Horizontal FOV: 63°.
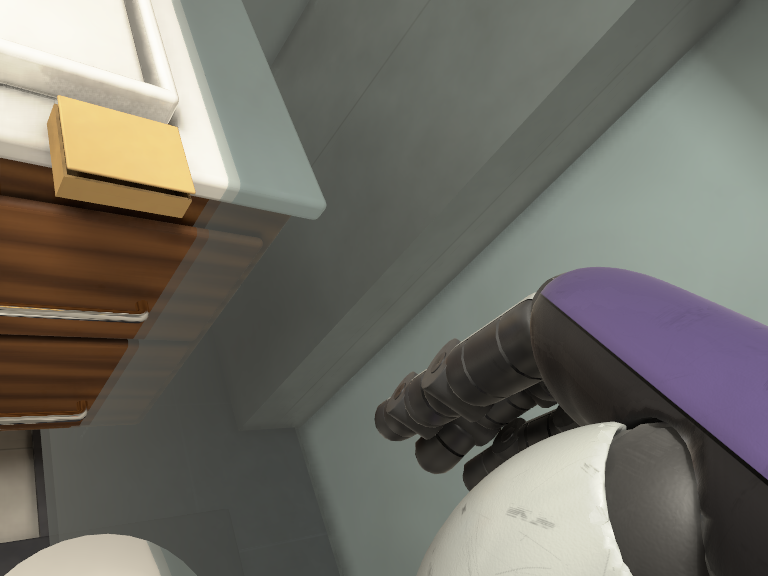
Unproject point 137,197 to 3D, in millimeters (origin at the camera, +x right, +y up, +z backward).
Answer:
(-238, 87, -609)

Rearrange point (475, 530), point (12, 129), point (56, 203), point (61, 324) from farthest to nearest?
point (61, 324), point (56, 203), point (12, 129), point (475, 530)

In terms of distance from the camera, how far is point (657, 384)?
0.130 meters

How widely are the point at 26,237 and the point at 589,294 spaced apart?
2.249 feet

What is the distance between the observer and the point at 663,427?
12.6 centimetres

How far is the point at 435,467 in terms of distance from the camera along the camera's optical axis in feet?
1.119

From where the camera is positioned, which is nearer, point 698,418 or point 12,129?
point 698,418

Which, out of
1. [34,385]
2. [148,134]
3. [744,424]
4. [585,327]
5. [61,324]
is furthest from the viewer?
[34,385]

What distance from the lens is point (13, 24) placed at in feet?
2.126

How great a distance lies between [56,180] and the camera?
0.576m

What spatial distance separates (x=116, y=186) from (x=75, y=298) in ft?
0.908

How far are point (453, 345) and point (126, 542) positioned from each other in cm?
69.2

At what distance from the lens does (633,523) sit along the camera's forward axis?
0.113 meters

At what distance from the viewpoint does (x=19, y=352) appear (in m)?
0.848

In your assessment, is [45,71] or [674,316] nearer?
[674,316]

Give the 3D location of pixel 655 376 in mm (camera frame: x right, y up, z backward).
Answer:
(57, -19, -132)

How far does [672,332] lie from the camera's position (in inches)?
5.47

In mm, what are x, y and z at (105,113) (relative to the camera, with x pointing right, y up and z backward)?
(-276, 173, -625)

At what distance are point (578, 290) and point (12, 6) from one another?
721 mm

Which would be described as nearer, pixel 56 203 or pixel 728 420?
pixel 728 420

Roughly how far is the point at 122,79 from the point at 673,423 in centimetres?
68.2

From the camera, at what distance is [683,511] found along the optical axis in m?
0.110

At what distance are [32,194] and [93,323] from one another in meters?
0.234
